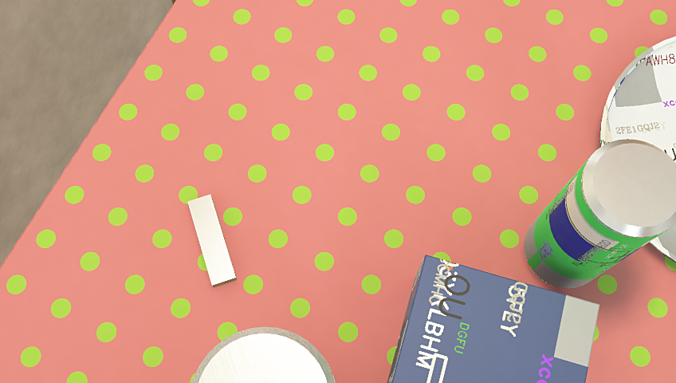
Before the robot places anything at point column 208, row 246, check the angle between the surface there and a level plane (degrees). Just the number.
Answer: 0
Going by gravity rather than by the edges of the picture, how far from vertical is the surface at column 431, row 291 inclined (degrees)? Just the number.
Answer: 90
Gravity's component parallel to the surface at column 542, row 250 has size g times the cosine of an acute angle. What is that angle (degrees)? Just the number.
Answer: 0
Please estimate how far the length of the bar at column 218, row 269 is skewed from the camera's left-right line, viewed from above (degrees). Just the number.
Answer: 71
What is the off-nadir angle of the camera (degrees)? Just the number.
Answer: 19
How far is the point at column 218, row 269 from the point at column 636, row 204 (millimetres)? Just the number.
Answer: 260
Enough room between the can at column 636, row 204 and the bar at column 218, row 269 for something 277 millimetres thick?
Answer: no
